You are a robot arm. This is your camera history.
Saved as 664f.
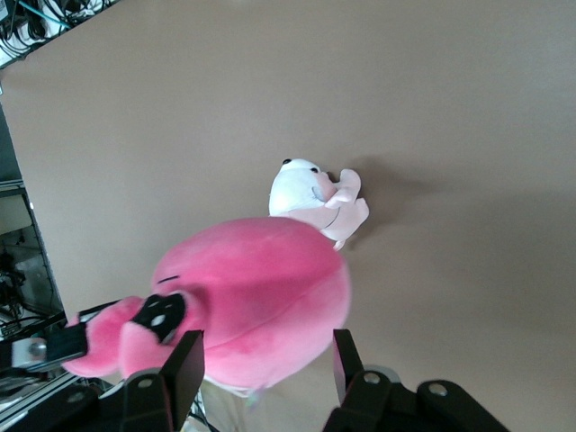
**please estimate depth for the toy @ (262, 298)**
22.5 centimeters.

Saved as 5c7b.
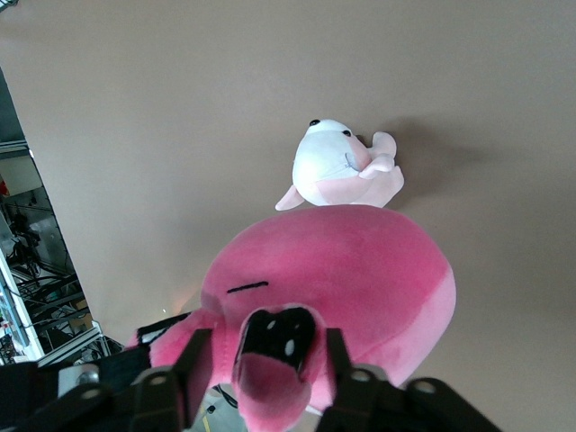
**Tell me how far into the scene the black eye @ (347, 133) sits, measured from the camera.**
43.2 centimeters.

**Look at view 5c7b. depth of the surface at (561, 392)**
50.8 centimeters.

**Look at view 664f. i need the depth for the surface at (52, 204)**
126.7 centimeters.

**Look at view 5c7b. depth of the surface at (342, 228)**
21.9 centimeters.

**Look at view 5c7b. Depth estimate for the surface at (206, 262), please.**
89.7 centimeters.

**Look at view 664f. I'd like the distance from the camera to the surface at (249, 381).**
22.4 centimeters.

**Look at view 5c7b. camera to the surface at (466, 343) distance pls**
56.6 centimeters.

